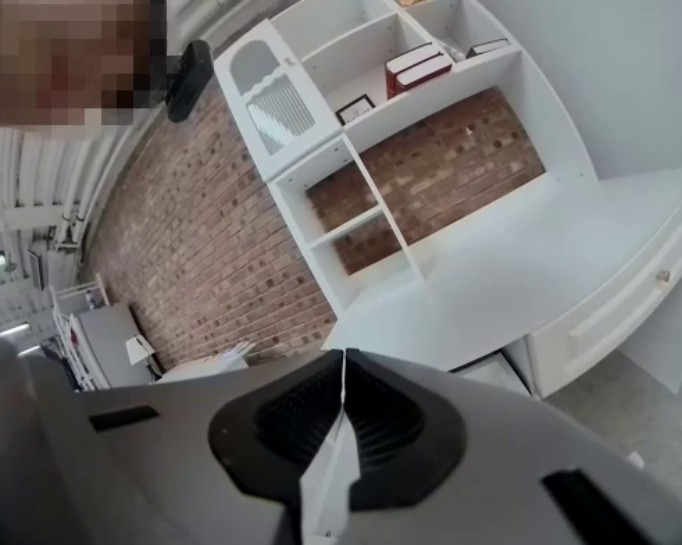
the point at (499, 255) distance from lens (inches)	17
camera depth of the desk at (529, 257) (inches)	14
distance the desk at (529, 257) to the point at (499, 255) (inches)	4
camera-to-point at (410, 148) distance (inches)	29
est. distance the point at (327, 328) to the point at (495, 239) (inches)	33
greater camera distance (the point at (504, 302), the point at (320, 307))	point at (320, 307)
